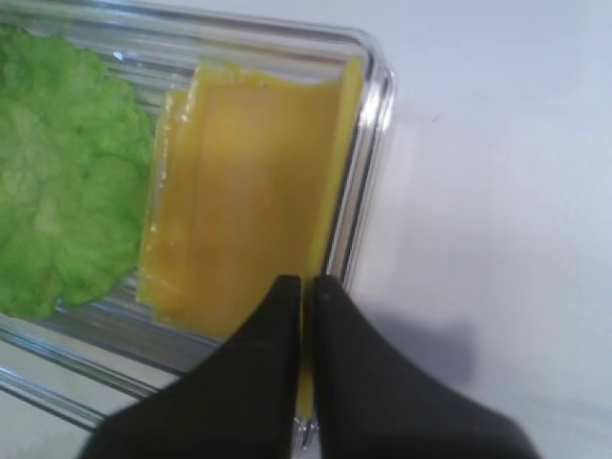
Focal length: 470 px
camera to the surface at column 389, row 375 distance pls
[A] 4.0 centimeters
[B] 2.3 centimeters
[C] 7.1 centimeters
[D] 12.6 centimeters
C
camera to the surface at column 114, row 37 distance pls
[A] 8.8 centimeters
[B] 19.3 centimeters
B
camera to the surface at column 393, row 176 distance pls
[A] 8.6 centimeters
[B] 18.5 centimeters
B
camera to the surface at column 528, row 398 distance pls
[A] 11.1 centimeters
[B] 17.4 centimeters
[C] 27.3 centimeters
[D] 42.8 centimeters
B
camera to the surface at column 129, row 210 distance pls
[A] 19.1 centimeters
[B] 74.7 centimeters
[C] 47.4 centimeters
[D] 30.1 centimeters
A
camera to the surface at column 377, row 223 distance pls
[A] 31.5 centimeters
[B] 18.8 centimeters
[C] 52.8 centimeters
B
